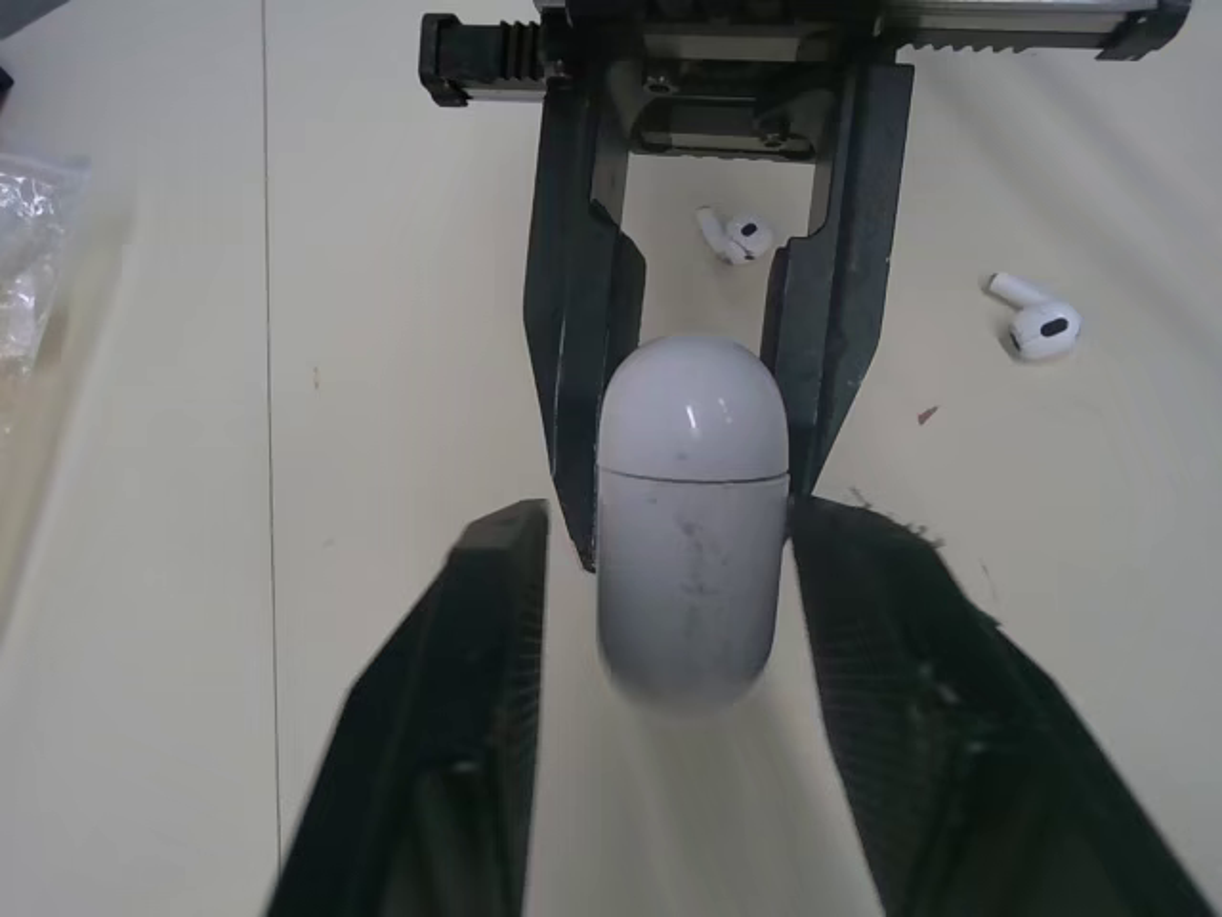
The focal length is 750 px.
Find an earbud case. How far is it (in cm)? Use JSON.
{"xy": [694, 593], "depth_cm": 8.4}
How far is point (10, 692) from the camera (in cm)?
29.8
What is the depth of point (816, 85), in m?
0.11
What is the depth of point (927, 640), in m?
0.07
